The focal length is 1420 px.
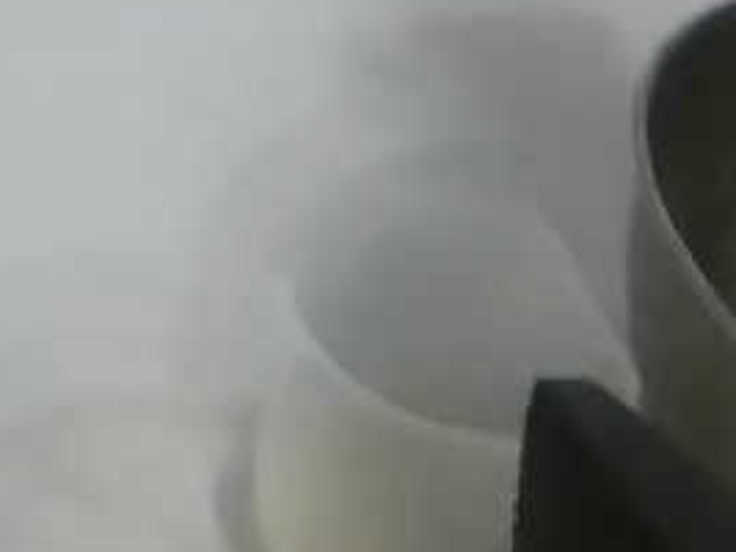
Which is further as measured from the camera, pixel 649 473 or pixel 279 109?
pixel 279 109

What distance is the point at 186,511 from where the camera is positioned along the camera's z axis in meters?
0.322

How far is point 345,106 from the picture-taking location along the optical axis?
450mm

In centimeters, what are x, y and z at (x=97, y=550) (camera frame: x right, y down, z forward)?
(-5.8, 5.9, 31.0)

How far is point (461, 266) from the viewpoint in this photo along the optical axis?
401 millimetres

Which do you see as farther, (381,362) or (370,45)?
(370,45)

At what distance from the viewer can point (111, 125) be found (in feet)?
1.382

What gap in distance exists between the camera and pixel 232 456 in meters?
0.337

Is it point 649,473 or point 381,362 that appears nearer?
point 649,473

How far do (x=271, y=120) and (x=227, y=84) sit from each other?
0.074ft

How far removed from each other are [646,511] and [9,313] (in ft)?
0.920

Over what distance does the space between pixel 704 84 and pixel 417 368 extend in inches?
3.91

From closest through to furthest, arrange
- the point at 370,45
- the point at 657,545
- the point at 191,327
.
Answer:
the point at 657,545
the point at 191,327
the point at 370,45

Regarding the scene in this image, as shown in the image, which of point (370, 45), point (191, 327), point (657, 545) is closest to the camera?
point (657, 545)

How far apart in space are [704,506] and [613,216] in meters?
0.335

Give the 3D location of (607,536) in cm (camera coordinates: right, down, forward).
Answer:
(1.6, 1.8, 10.3)

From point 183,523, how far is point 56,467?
1.25 inches

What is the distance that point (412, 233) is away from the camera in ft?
1.341

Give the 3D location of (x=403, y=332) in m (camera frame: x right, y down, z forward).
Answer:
(0.009, 0.015, 0.378)

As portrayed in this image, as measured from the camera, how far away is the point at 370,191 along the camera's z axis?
420 millimetres

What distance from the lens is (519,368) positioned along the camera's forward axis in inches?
14.75

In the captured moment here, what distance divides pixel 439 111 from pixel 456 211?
5.0cm

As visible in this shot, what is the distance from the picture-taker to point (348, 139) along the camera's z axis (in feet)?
1.431
